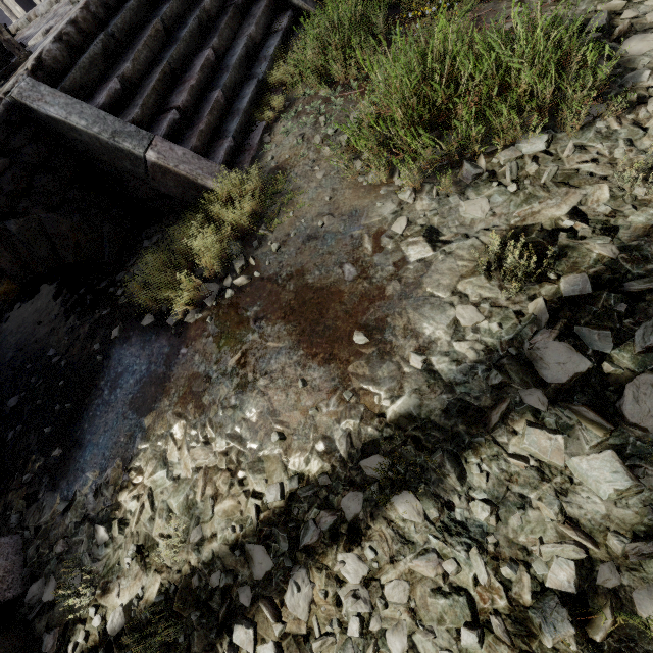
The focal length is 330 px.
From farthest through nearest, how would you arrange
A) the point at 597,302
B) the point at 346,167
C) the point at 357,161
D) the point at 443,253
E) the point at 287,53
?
the point at 287,53, the point at 357,161, the point at 346,167, the point at 443,253, the point at 597,302

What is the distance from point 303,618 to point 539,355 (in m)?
1.95

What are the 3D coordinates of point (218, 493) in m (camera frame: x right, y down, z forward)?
(-0.75, 1.16, 2.27)

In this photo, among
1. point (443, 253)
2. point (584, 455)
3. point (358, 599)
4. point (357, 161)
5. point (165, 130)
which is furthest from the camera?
point (165, 130)

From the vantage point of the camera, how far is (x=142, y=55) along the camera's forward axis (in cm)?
379

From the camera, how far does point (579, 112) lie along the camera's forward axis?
93.6 inches

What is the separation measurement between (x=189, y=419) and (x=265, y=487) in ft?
2.99

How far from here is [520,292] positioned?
2066 millimetres

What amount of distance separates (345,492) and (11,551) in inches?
116

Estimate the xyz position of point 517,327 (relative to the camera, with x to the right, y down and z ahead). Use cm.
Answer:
(116, 0, 199)

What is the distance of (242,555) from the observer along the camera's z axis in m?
2.03

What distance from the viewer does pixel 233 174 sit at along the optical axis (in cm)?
368

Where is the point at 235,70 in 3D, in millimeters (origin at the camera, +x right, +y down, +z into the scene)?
(-1184, -3315, 4234)

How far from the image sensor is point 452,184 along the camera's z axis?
264cm

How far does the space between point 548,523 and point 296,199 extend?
3155 mm

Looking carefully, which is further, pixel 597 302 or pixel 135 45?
pixel 135 45

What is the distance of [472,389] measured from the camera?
1933 mm

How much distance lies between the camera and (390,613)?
1638 mm

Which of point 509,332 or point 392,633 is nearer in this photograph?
point 392,633

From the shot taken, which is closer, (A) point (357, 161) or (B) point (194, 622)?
(B) point (194, 622)

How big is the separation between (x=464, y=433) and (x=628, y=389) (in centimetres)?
81

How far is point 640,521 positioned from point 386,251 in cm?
208

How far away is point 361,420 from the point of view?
211 centimetres
